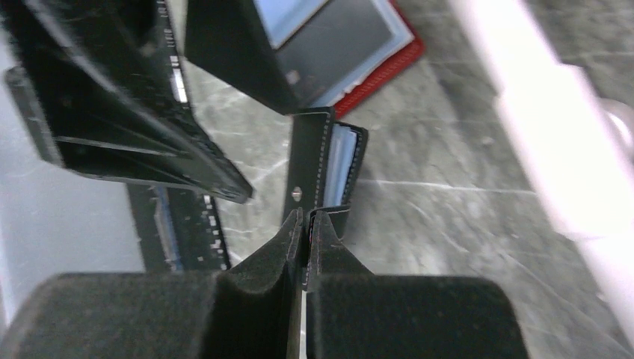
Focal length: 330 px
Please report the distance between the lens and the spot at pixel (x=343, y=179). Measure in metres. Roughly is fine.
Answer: 0.18 m
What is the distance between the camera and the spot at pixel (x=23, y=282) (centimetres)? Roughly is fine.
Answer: 50 cm
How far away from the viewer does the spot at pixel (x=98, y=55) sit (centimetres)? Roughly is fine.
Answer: 10 cm
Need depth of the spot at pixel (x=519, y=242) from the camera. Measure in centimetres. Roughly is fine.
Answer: 18 cm
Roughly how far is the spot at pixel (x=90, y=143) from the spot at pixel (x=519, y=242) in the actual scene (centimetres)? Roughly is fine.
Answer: 22 cm
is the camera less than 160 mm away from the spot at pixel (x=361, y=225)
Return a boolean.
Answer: false
